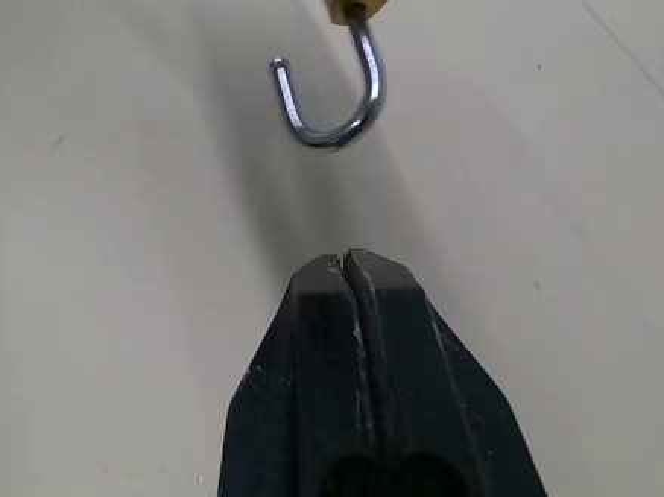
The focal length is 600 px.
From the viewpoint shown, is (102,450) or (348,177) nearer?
(102,450)

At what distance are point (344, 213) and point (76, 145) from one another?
0.397 ft

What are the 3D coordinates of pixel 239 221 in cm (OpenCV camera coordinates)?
(-3.9, -1.1, 24.7)

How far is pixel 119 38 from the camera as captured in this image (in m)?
0.293

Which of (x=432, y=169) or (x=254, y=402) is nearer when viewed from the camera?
(x=254, y=402)

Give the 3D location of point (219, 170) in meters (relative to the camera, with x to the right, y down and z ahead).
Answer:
(-0.049, -0.034, 0.260)

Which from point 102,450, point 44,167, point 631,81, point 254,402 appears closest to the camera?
point 254,402

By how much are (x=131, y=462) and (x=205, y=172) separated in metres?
0.123

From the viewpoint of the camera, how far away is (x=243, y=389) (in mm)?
68

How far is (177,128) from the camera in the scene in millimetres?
268

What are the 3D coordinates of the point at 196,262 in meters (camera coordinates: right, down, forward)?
(-0.053, 0.005, 0.232)

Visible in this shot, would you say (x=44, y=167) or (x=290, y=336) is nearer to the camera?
(x=290, y=336)

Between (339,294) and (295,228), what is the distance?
0.579 feet

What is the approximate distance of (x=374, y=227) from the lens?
0.854ft

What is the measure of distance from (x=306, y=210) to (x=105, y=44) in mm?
137

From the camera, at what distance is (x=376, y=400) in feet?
0.214

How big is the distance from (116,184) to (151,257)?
4.0cm

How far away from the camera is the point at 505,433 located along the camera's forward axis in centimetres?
6.5

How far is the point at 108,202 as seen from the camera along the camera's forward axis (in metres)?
0.239

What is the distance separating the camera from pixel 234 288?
230mm

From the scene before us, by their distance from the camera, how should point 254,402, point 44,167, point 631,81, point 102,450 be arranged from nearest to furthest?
point 254,402, point 102,450, point 44,167, point 631,81

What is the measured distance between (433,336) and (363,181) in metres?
0.206

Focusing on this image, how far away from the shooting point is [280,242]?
0.246 m
